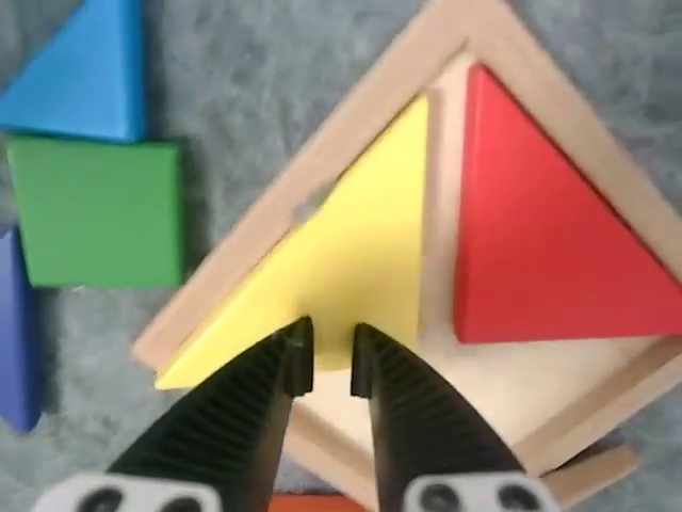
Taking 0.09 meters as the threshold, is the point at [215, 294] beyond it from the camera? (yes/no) Yes.
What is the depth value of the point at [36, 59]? Close to 0.099 meters.
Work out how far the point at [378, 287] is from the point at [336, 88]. About 0.050 meters.
